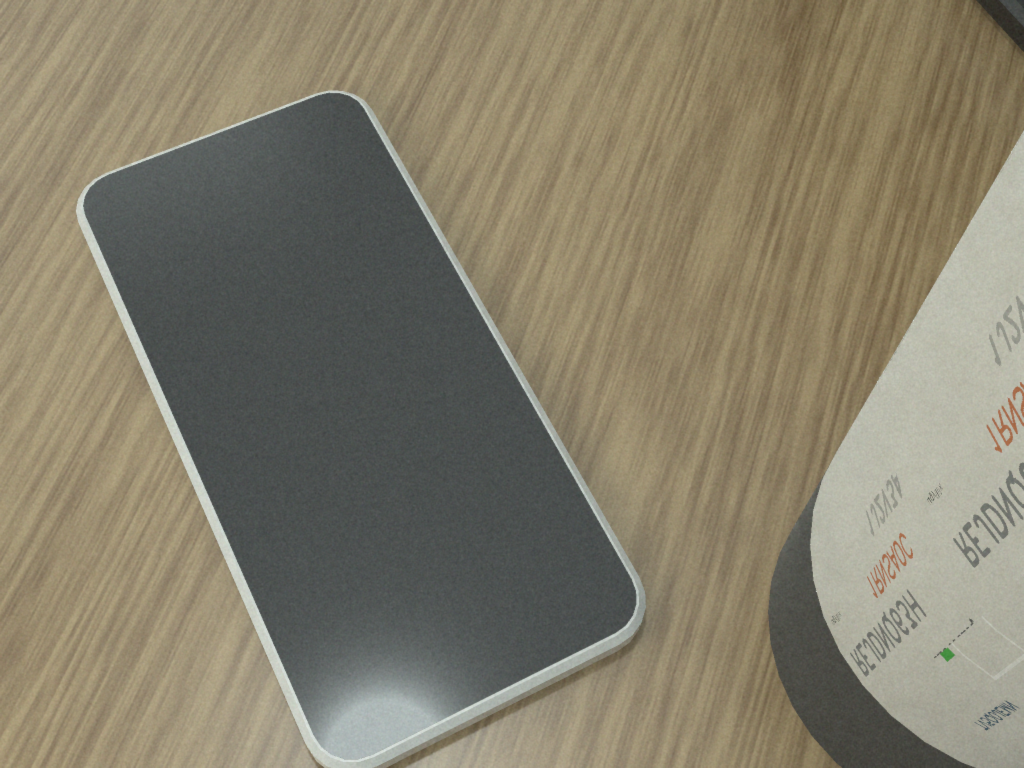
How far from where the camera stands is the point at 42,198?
320 mm

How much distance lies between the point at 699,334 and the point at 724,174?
0.045 meters

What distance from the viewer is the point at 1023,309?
148 millimetres

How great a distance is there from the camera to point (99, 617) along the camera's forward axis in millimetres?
275

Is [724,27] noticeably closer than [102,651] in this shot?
No

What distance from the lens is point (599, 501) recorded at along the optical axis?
0.946 ft

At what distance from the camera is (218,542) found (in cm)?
27.5

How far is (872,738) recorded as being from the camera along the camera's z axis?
0.796 feet

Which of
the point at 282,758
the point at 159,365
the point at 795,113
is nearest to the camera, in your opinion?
the point at 282,758

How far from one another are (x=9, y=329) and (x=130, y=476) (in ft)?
0.154

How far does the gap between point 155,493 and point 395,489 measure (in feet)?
0.170

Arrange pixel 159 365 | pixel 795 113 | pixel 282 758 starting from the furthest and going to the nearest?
pixel 795 113 > pixel 159 365 > pixel 282 758

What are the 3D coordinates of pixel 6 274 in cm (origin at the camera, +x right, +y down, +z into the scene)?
(-11.5, -2.5, 31.0)

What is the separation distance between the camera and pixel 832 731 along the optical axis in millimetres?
256

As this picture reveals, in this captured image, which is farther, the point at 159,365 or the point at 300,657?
the point at 159,365

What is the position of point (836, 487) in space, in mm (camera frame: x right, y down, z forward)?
(54, 17, 227)

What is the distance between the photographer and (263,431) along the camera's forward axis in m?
0.285

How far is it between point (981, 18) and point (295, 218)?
0.604ft

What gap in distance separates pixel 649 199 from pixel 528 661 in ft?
0.387

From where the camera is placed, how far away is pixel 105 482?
11.33 inches

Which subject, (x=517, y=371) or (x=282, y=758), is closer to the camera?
(x=282, y=758)

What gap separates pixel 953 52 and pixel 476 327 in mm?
148

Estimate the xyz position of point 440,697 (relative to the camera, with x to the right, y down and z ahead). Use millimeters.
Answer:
(-14, 60, 261)
